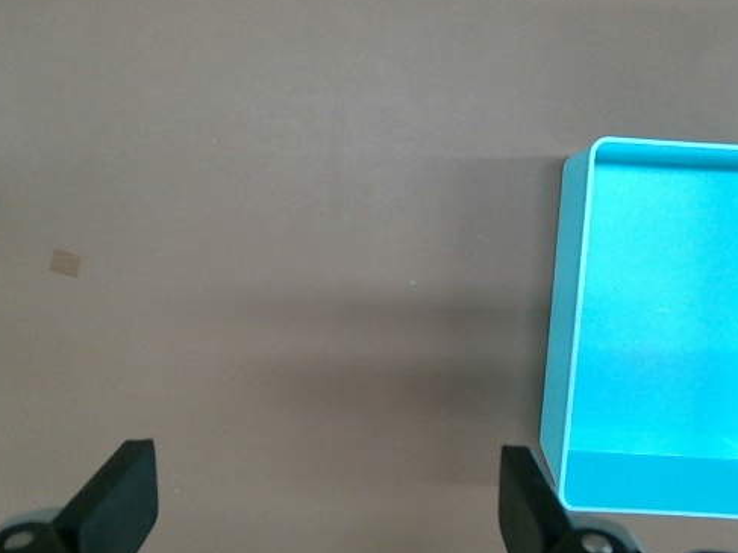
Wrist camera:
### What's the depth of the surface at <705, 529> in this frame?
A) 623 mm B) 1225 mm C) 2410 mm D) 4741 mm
A

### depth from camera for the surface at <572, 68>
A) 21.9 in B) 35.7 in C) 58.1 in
A

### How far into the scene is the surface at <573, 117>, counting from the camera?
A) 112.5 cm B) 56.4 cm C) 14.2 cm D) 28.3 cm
B

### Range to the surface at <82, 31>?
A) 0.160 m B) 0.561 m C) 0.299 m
B

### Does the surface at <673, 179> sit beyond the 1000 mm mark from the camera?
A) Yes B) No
B

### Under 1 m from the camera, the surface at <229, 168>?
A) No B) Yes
B

